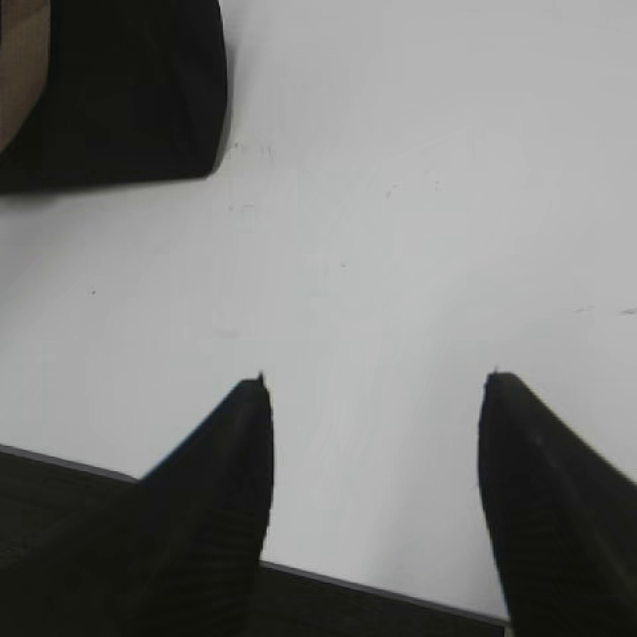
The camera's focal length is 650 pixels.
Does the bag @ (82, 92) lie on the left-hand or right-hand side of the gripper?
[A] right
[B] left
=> B
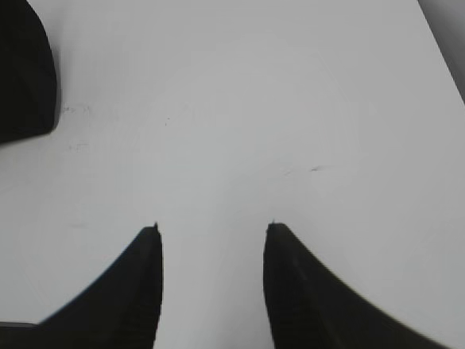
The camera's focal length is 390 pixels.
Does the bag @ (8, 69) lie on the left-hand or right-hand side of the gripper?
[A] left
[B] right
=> A
